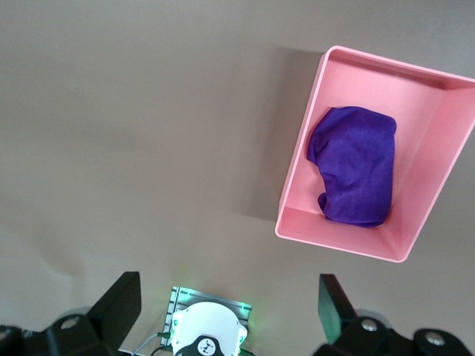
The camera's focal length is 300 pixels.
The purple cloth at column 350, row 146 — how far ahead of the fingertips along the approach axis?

Something like 37.7 centimeters.

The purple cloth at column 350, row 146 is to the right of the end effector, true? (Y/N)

Y

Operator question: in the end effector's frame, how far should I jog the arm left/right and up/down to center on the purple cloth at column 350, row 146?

You'd move 18.7 centimeters right and 5.6 centimeters up.

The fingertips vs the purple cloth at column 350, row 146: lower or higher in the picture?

The fingertips are lower in the picture.

